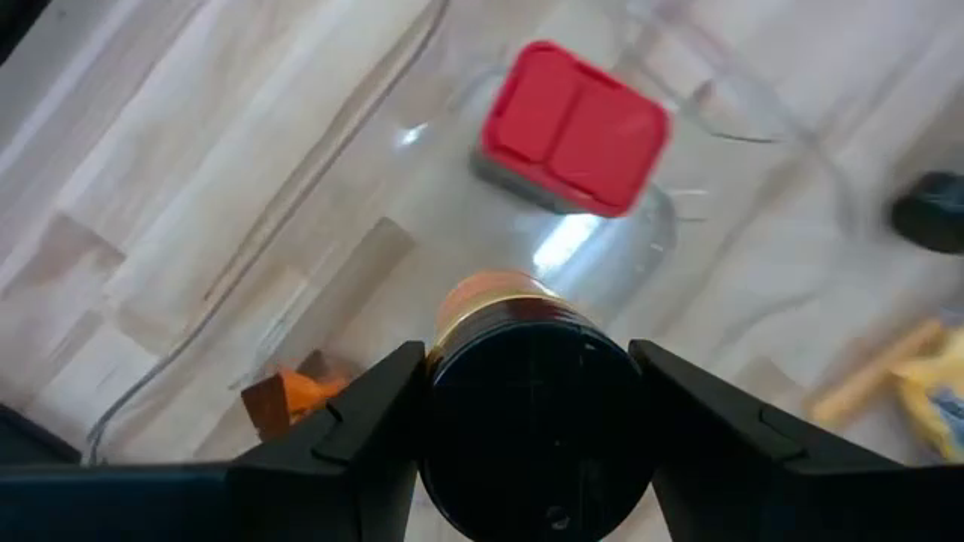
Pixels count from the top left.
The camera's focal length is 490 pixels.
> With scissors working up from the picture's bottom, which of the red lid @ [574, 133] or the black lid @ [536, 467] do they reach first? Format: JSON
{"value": "the black lid"}
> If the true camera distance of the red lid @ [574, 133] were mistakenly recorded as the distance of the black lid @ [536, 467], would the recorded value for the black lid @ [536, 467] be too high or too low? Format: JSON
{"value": "too high"}
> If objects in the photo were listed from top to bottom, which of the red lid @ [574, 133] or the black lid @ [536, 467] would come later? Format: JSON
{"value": "the black lid"}
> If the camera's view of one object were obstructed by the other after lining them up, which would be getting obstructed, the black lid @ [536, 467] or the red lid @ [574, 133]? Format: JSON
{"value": "the red lid"}
